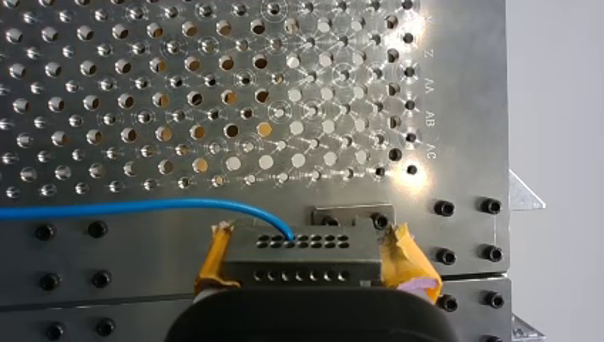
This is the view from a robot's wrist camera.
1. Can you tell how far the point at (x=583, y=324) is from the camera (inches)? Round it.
13
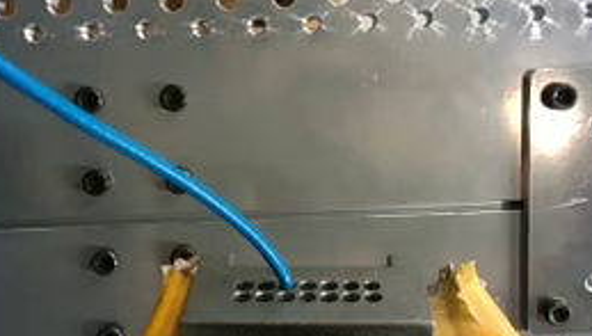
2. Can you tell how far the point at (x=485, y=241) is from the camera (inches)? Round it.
10
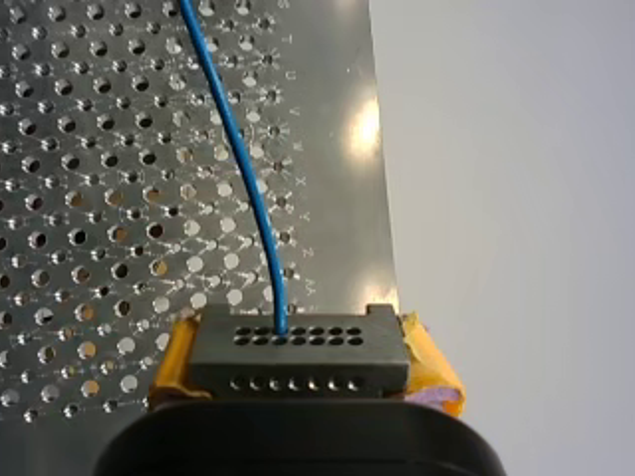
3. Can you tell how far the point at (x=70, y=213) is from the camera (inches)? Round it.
12
